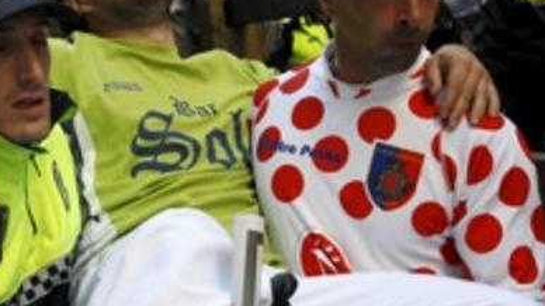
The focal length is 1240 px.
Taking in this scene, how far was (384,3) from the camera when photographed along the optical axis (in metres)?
2.71

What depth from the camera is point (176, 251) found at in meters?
2.13

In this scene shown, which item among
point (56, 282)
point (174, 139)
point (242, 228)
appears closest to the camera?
point (242, 228)

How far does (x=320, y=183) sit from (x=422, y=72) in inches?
13.0

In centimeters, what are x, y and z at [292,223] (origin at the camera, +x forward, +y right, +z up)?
(272, 4, -16)

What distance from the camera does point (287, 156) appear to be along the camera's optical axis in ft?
9.07

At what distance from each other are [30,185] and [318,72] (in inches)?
28.6

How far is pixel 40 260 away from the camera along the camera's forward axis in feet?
8.15

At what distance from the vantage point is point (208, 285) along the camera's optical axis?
6.87 ft

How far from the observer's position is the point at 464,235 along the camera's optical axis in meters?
2.56

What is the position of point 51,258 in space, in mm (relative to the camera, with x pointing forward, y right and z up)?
(2489, -449, -215)

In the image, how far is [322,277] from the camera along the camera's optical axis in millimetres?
2448

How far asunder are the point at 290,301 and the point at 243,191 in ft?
2.13

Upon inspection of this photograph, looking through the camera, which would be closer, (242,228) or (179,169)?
(242,228)

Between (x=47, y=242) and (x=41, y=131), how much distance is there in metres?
0.24

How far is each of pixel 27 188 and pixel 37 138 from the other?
108 mm

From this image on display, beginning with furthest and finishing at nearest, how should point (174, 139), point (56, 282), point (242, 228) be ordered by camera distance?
point (174, 139) → point (56, 282) → point (242, 228)

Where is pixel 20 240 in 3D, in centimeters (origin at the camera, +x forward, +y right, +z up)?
(249, -51, -18)

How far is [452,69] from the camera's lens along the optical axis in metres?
2.68

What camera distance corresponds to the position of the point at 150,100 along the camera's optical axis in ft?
9.84

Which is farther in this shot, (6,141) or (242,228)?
(6,141)

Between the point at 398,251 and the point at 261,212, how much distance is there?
38 cm
